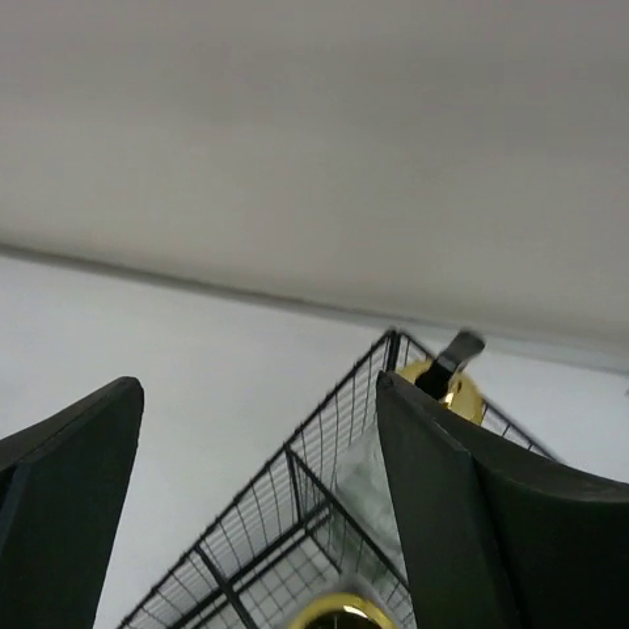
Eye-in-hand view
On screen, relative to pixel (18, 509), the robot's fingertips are higher.
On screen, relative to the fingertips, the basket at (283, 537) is lower.
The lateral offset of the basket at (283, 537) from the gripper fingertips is 1 cm to the right.
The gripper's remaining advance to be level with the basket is 6 cm.
